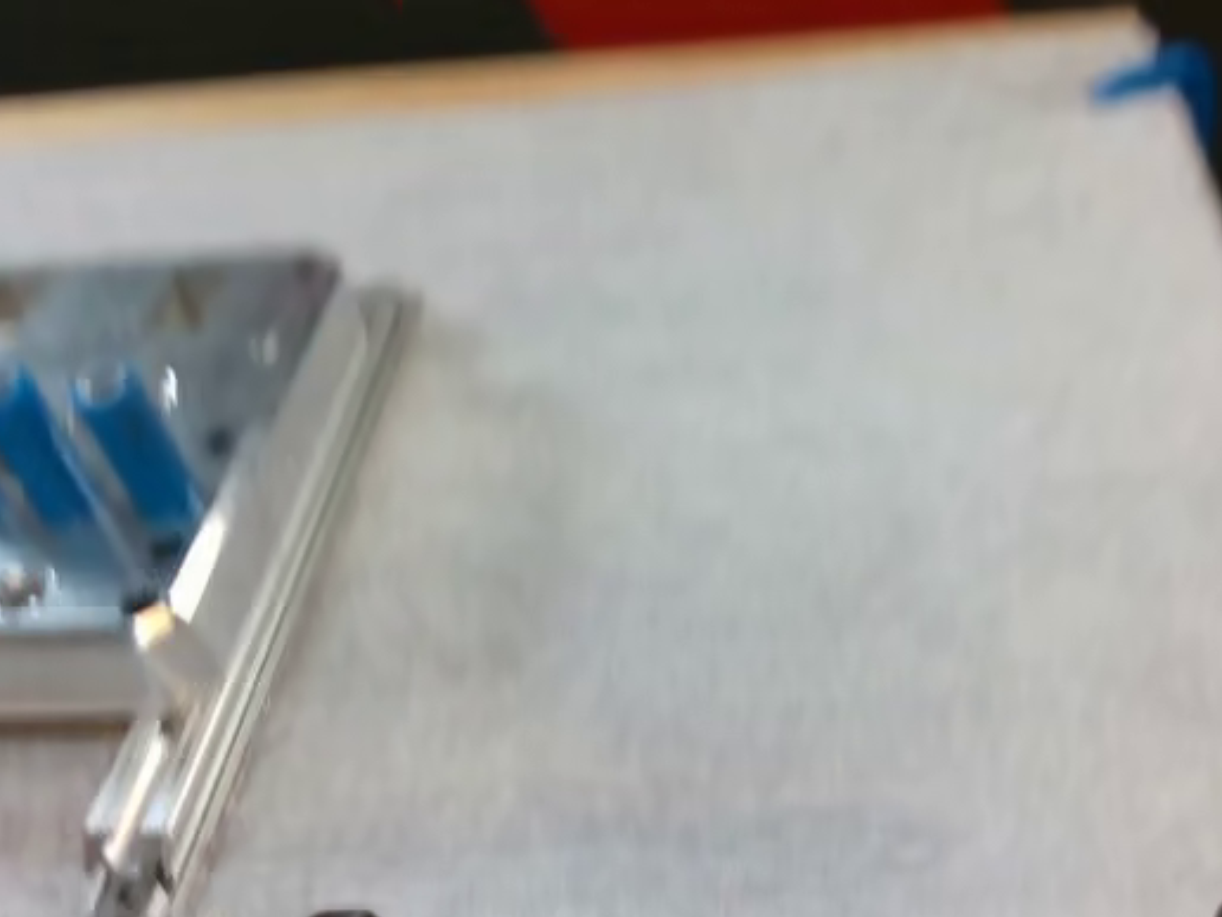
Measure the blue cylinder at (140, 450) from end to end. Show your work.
True size ≈ 5.2 cm
Opposite edges: (94, 372), (188, 531)
Apparent size = sqrt((188 - 94)^2 + (531 - 372)^2) = 185 px
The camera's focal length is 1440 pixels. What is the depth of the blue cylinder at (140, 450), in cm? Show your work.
Depth = focal length * true size / apparent size = 1440 * 5.2 / 185 = 40.5 cm
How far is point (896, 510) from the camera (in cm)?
48.0
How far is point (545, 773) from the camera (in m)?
0.416
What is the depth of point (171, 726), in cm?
41.3
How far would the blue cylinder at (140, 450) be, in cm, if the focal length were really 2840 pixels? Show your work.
Depth = focal length * true size / apparent size = 2840 * 5.2 / 185 = 79.8 cm
